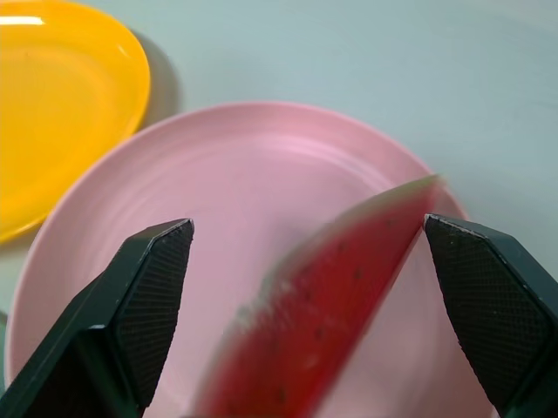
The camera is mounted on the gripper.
Find the depth of pixel <543, 228>. (in cm) No need to be exact. Reply in plain English.
=> In this image, the depth of pixel <543, 228> is roughly 18 centimetres.
Pixel <152, 372> — depth? (in cm) No need to be exact. Reply in plain English.
=> The distance between the lens and pixel <152, 372> is 7 centimetres.
What is the distance between the camera and pixel <416, 403>? (in cm) No need to be exact. Reply in plain English.
=> Relative to the camera, pixel <416, 403> sits at a depth of 14 centimetres.
